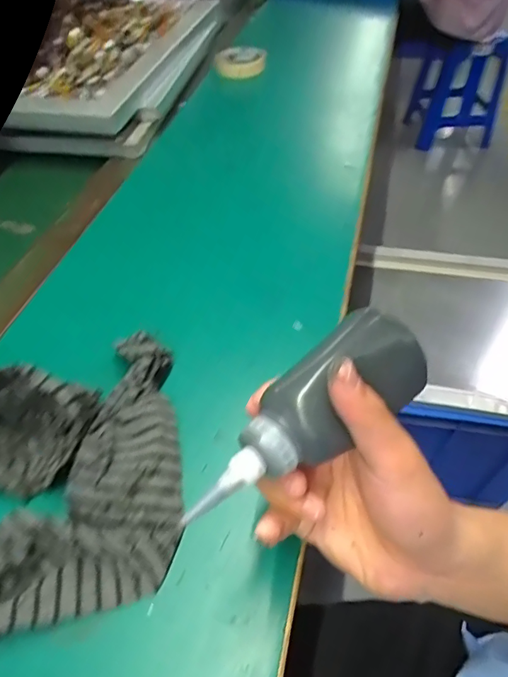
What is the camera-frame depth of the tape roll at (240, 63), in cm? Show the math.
Opposite edges: (214, 62), (265, 62)
True span across the line of sight ≈ 9.4 cm
Span in pixels = 265 - 214 = 51 px
Focal length ≈ 450 px
Depth = focal length * true span / span in pixels = 450 * 9.4 / 51 = 82.9 cm
